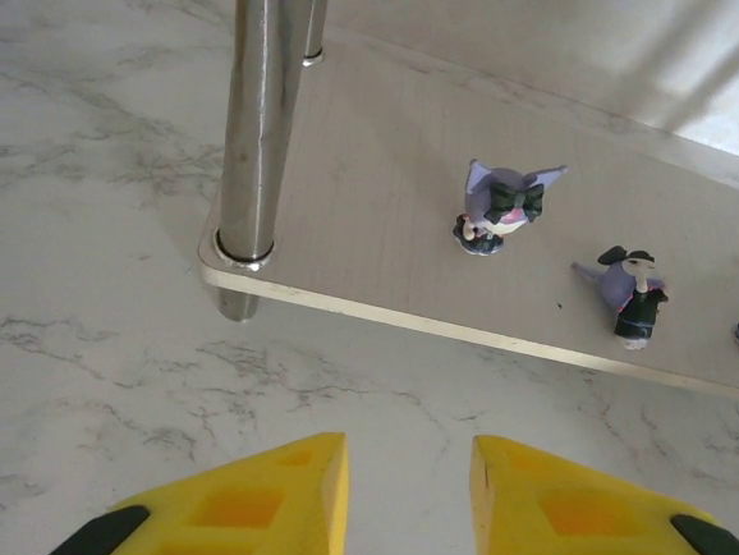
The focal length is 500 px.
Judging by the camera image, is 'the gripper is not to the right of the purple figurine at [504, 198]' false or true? True
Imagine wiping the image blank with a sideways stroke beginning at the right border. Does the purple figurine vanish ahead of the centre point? Yes
